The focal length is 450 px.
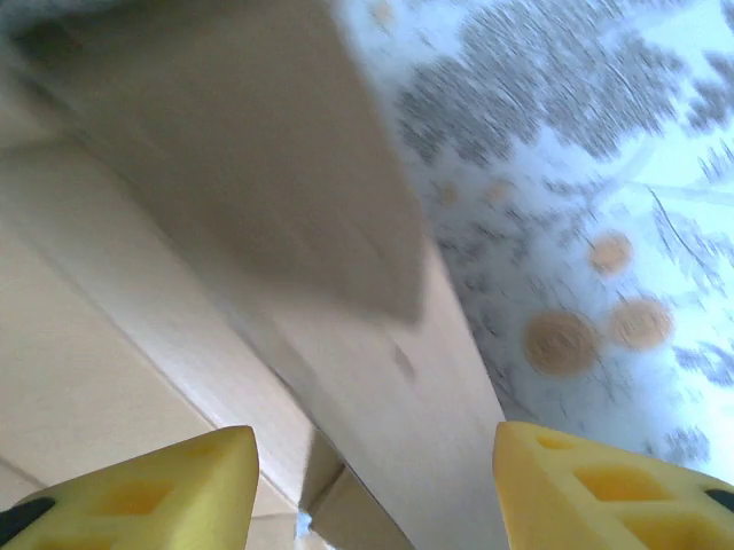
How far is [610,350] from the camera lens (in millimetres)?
233

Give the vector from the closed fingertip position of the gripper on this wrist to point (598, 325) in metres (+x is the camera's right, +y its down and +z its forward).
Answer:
(0.119, -0.009, 0.141)

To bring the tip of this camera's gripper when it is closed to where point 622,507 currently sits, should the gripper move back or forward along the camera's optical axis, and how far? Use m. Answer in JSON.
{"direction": "back", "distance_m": 0.033}

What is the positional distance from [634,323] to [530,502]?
186 mm

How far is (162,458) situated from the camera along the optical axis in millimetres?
76

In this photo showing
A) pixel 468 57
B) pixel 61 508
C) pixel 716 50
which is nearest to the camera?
pixel 61 508

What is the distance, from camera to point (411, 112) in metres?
0.269

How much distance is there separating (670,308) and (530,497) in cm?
18.8

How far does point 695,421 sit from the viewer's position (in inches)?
8.59

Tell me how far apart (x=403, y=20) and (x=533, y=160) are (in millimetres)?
116

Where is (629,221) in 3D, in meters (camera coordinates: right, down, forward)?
(0.129, -0.026, 0.221)

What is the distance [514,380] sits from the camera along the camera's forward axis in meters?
0.260

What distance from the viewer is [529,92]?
236mm

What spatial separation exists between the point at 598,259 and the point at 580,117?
73mm

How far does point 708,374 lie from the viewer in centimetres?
21.3

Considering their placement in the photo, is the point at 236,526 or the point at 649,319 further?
the point at 649,319

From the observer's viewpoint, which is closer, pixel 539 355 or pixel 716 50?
pixel 716 50

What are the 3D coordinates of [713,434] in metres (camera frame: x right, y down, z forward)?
(0.167, 0.078, 0.216)

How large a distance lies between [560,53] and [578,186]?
0.068 m

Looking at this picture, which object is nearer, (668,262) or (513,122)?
(668,262)

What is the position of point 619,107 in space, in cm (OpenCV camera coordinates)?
(12.2, -8.2, 21.7)

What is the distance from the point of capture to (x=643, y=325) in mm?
224

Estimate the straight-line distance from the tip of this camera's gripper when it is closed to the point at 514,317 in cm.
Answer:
18.2

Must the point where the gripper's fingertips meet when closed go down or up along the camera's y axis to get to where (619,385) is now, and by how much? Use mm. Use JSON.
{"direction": "down", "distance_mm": 23}

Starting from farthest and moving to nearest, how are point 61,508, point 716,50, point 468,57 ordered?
point 468,57 → point 716,50 → point 61,508

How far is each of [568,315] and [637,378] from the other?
0.046m

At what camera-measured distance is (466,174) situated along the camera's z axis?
258 mm
